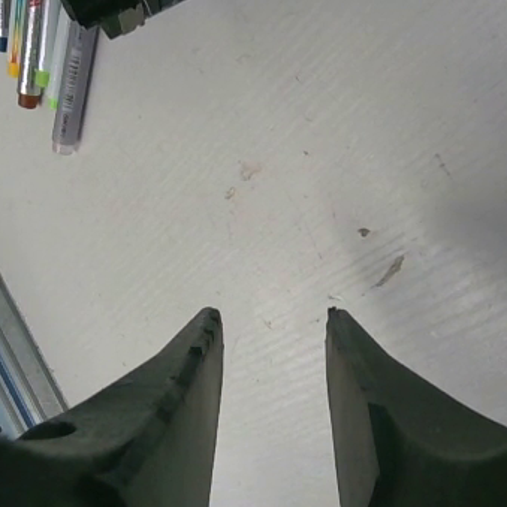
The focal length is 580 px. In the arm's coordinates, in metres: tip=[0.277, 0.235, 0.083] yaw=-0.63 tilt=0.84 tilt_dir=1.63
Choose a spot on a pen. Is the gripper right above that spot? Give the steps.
Pen: at (66, 132)
Going straight down, the gripper lands at: (384, 262)
Error right in the image ≈ -0.161 m
Error up in the image ≈ 0.039 m
Image right, in the arm's axes = (cos(yaw), sin(yaw)) = (cos(-0.63), sin(-0.63)) = (0.808, -0.589)
Image up, in the arm's axes = (-sin(yaw), cos(yaw)) = (0.589, 0.808)
Move = error right × image right + error up × image up = -0.161 × (0.808, -0.589) + 0.039 × (0.589, 0.808) = (-0.107, 0.126) m
Target = tip + move = (0.277, 0.235) + (-0.107, 0.126) = (0.170, 0.361) m
Length of the move = √((-0.107)² + 0.126²) = 0.165 m
Lined up (within 0.02 m)? 0.165 ≥ 0.02, so no
